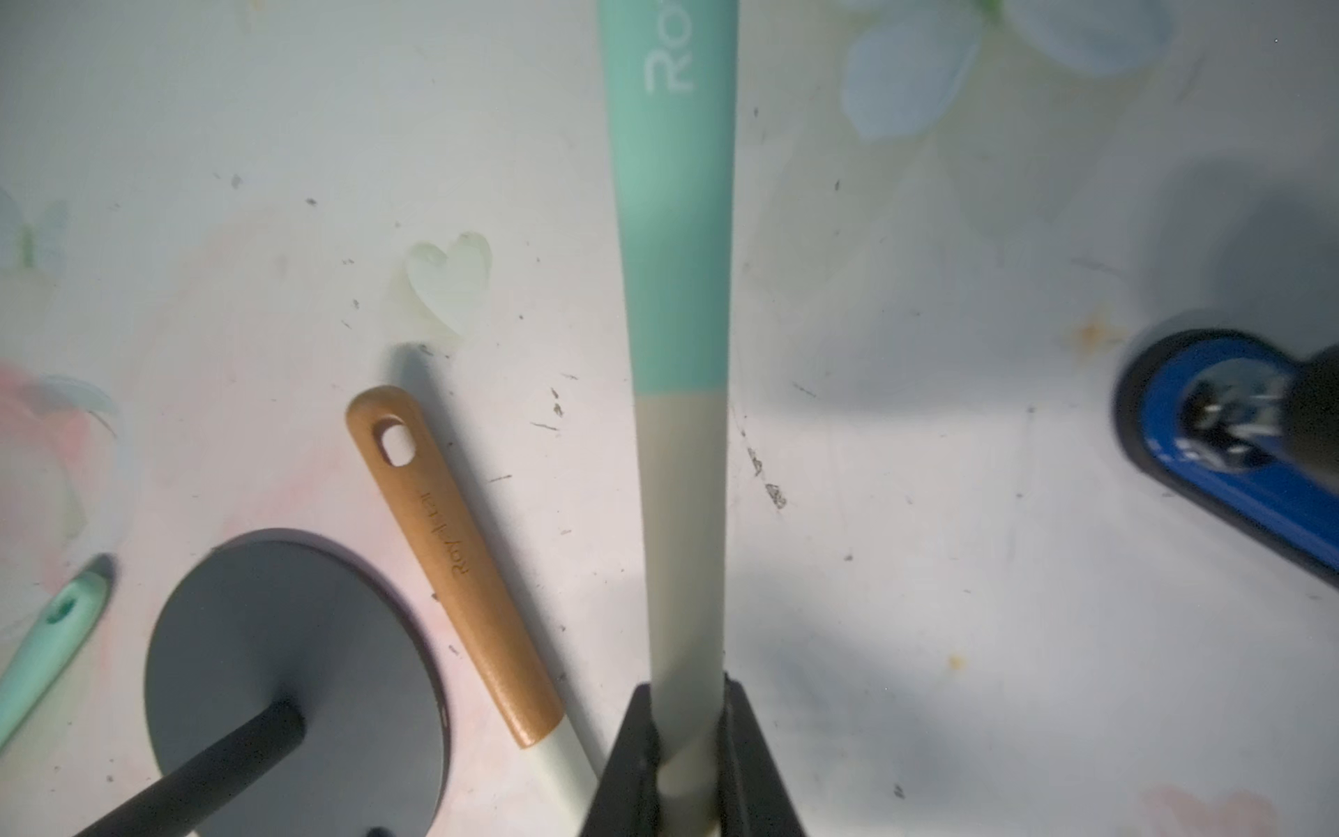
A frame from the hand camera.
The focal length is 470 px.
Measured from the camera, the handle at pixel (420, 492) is 16.0 centimetres away.
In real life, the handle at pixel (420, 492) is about 12.7 centimetres long.
